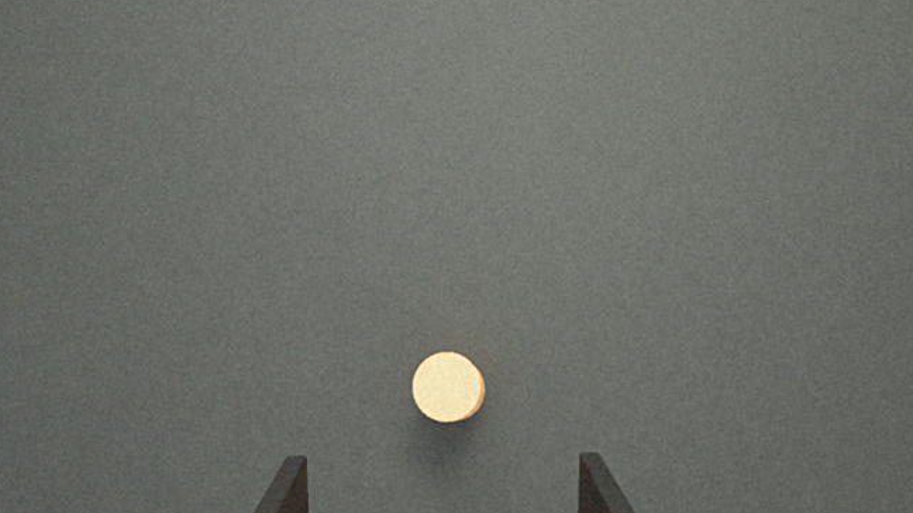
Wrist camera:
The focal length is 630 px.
<question>Figure out if the end effector must move up or down in its own image frame to point at the spot at (779,66).</question>
<answer>Up.</answer>
<question>I need the approach-axis distance from the fingertips to the cylinder at (448,388). [millimeters]</question>
<answer>Approx. 89 mm.</answer>
<question>Can you see if the spot at (503,169) is left of the fingertips?</question>
<answer>No.</answer>
<question>How far away is the spot at (409,381) from the hand's fingertips? [millimeters]</question>
<answer>Approx. 122 mm.</answer>
<question>State the lateral offset of the cylinder at (448,388) with respect to the gripper tips. [millimeters]</question>
<answer>Right by 2 mm.</answer>
<question>What direction, left or right, puts the gripper in line with the spot at (779,66)?</question>
<answer>Right.</answer>
<question>At what distance from the camera does the spot at (503,169) appear? [millimeters]</question>
<answer>Approx. 281 mm.</answer>
<question>Depth to the spot at (779,66), please. [millimeters]</question>
<answer>Approx. 279 mm.</answer>
